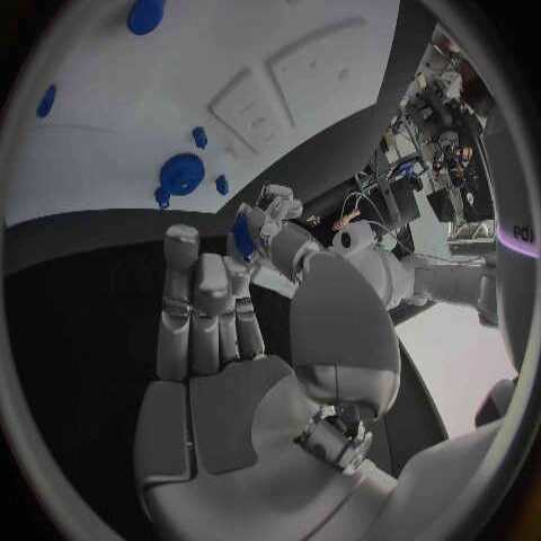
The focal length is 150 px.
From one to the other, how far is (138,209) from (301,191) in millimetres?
465

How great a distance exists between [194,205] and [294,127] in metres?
0.212

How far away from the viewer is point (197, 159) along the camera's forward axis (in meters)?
0.163

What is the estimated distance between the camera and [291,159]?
28.1cm

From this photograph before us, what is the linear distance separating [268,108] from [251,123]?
0.025 metres

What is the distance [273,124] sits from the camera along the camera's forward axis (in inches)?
6.56

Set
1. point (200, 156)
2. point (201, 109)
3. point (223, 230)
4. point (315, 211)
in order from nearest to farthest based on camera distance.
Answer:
1. point (201, 109)
2. point (200, 156)
3. point (223, 230)
4. point (315, 211)

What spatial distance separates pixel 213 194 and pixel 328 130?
9.40 inches

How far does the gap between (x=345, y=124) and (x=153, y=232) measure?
42.8 cm

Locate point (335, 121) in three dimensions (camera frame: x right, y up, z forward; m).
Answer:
(0.119, 0.205, 0.198)

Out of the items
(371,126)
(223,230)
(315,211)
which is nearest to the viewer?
(371,126)

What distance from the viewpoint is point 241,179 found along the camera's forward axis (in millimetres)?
271

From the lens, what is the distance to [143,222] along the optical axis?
0.724 ft

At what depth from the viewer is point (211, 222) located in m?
0.395

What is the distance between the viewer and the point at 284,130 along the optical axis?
0.609ft

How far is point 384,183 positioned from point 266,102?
121.9 centimetres

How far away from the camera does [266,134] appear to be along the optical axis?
18.0 centimetres

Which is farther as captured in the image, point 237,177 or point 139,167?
point 237,177

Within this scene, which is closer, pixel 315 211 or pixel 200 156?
pixel 200 156

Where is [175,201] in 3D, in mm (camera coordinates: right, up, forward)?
(-155, 94, 222)

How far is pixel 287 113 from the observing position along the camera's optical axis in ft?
0.510

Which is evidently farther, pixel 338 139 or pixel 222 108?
pixel 338 139

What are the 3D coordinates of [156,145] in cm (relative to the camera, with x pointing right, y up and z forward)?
(-11.8, 10.7, 11.7)
